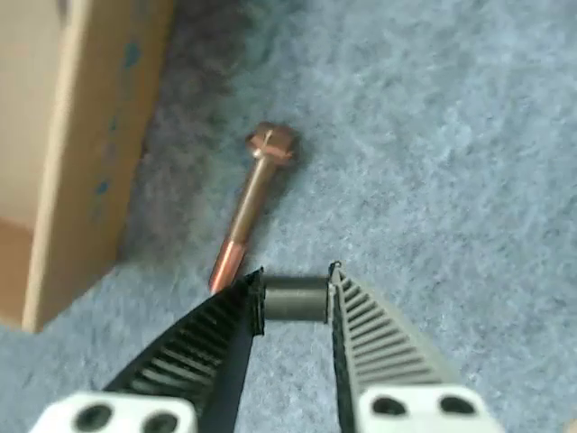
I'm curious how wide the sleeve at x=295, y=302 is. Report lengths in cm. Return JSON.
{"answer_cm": 1.3}
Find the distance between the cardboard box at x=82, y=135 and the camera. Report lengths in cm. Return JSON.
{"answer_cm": 12.0}
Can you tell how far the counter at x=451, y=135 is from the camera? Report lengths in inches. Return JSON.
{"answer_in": 5.7}
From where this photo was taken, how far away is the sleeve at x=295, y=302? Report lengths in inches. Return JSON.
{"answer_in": 4.5}
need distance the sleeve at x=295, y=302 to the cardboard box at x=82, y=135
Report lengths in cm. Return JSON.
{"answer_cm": 7.9}
